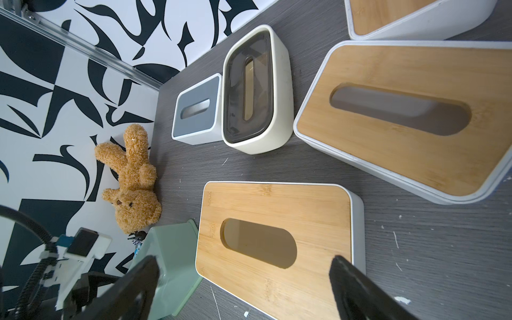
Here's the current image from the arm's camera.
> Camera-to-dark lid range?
Approximately 0.313 meters.
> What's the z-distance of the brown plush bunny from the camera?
Its depth is about 0.544 meters.
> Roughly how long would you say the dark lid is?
Roughly 0.180 meters.
